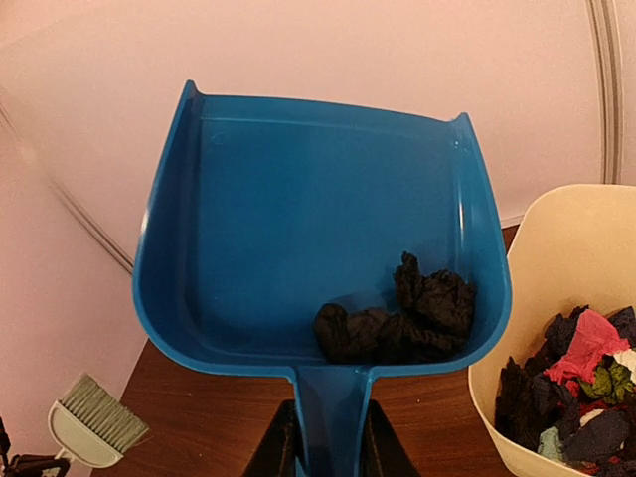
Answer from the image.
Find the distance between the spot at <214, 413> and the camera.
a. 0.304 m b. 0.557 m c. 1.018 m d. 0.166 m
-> b. 0.557 m
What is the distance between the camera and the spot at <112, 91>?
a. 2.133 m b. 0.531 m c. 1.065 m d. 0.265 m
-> b. 0.531 m
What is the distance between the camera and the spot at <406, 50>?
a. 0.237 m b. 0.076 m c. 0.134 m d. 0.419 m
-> d. 0.419 m
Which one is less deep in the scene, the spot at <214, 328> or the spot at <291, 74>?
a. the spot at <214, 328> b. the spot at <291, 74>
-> a. the spot at <214, 328>
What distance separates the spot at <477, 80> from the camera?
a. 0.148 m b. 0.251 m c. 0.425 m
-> c. 0.425 m
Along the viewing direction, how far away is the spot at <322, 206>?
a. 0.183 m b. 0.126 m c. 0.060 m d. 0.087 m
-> b. 0.126 m
